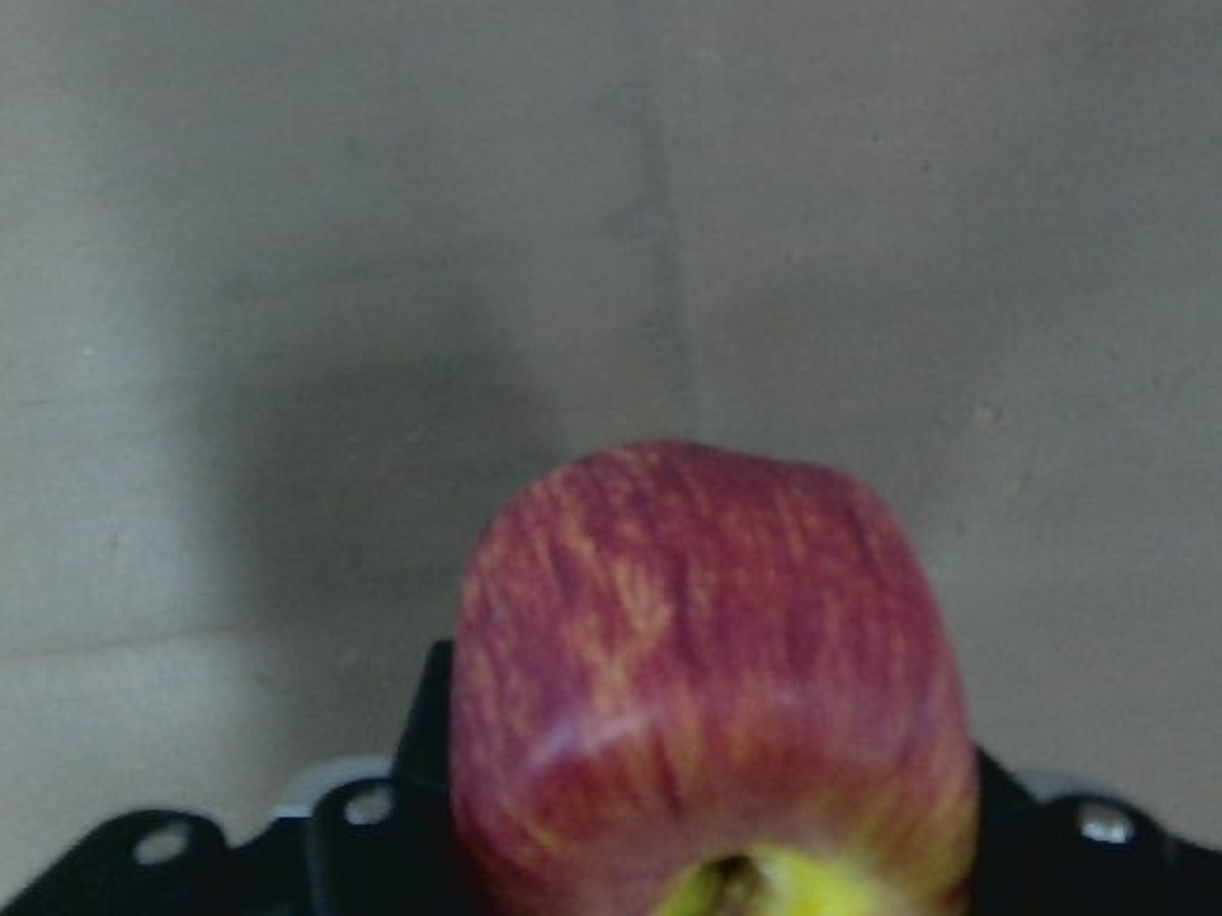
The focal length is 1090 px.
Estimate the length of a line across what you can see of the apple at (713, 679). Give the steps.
Physical size: about 5.3 cm
Edge pixels: (453, 679), (959, 679)
Size in the image = 959 - 453 = 506 px
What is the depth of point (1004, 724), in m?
0.183
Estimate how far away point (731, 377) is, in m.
0.176
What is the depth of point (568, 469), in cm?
12.4
